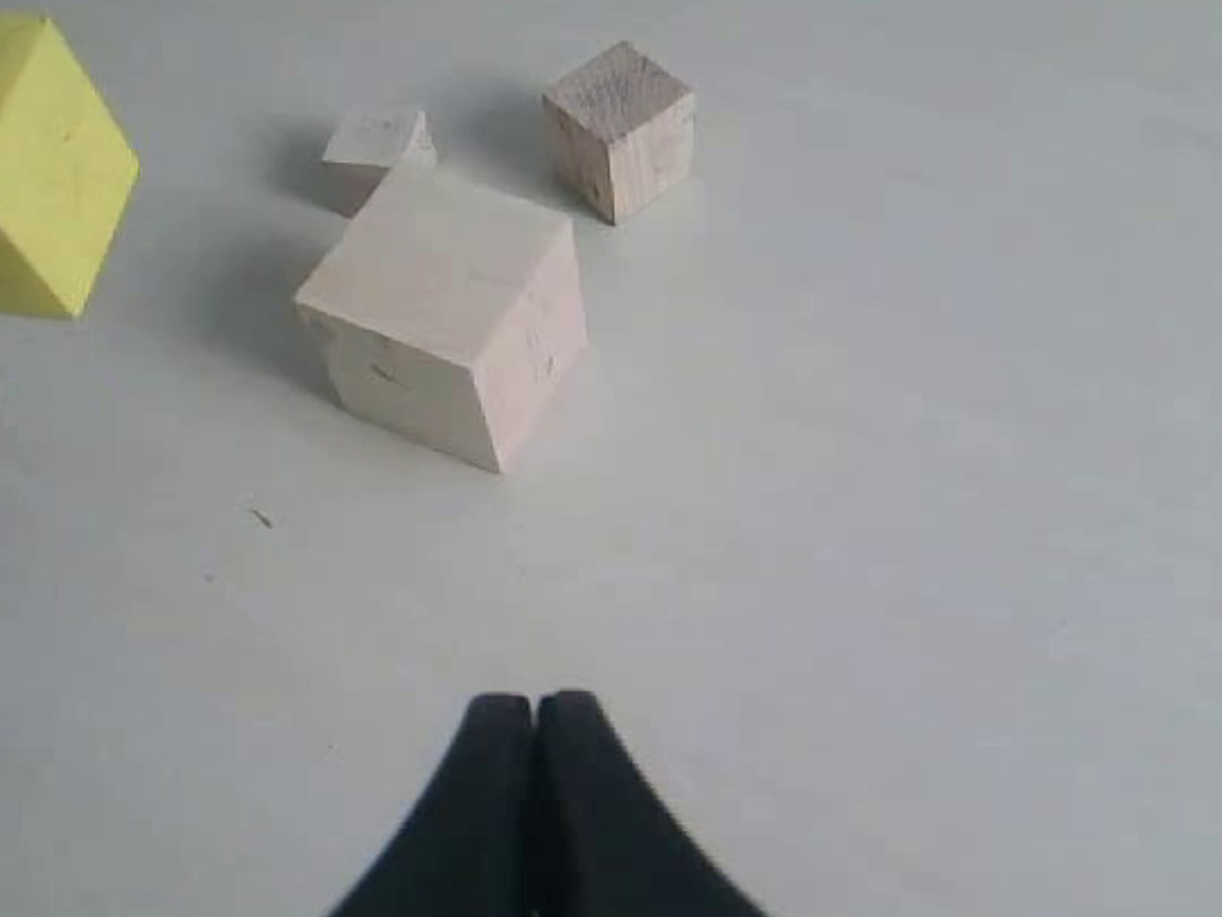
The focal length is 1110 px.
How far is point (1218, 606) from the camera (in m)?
0.39
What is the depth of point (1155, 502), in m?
0.42
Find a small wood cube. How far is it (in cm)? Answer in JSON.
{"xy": [617, 116], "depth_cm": 49.2}
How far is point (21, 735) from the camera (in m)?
0.43
